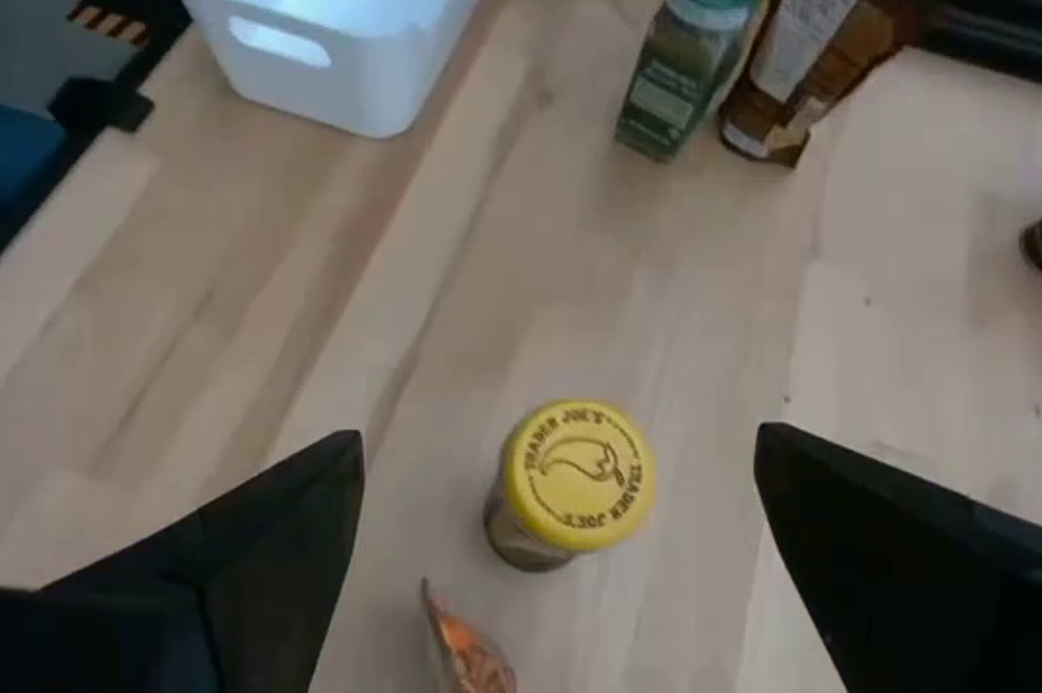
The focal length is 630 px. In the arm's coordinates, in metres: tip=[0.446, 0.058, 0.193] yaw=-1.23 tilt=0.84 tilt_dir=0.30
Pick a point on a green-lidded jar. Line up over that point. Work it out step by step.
Green-lidded jar: pixel (694, 41)
Spot straight below the gripper: (494, 589)
Offset right in the image: about 0.095 m
Offset up in the image: about 0.246 m
Image right, in the arm's axes = (cos(yaw), sin(yaw)) = (cos(-1.23), sin(-1.23)) = (0.334, -0.942)
Image up, in the arm's axes = (-sin(yaw), cos(yaw)) = (0.942, 0.334)
Move = offset right * image right + offset up * image up = 0.095 * (0.334, -0.942) + 0.246 * (0.942, 0.334) = (0.263, -0.007) m
New position = tip + move = (0.446, 0.058) + (0.263, -0.007) = (0.709, 0.051) m
Length of the move = sqrt(0.263^2 + (-0.007)^2) = 0.263 m
Lined up already (within 0.02 m)? 0.263 >= 0.02, so no
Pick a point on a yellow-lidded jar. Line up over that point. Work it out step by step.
Yellow-lidded jar: pixel (570, 502)
Spot straight below the gripper: (494, 589)
Offset right in the image: about 0.019 m
Offset up in the image: about 0.014 m
Image right, in the arm's axes = (cos(yaw), sin(yaw)) = (cos(-1.23), sin(-1.23)) = (0.334, -0.942)
Image up, in the arm's axes = (-sin(yaw), cos(yaw)) = (0.942, 0.334)
Move = offset right * image right + offset up * image up = 0.019 * (0.334, -0.942) + 0.014 * (0.942, 0.334) = (0.020, -0.013) m
New position = tip + move = (0.446, 0.058) + (0.020, -0.013) = (0.466, 0.045) m
Length of the move = sqrt(0.020^2 + (-0.013)^2) = 0.024 m
Lined up already (within 0.02 m)? 0.024 >= 0.02, so no
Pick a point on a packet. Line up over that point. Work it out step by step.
Packet: pixel (831, 35)
Spot straight below the gripper: (494, 589)
Offset right in the image: about 0.166 m
Offset up in the image: about 0.254 m
Image right, in the arm's axes = (cos(yaw), sin(yaw)) = (cos(-1.23), sin(-1.23)) = (0.334, -0.942)
Image up, in the arm's axes = (-sin(yaw), cos(yaw)) = (0.942, 0.334)
Move = offset right * image right + offset up * image up = 0.166 * (0.334, -0.942) + 0.254 * (0.942, 0.334) = (0.295, -0.072) m
New position = tip + move = (0.446, 0.058) + (0.295, -0.072) = (0.741, -0.014) m
Length of the move = sqrt(0.295^2 + (-0.072)^2) = 0.304 m
Lined up already (within 0.02 m)? 0.304 >= 0.02, so no
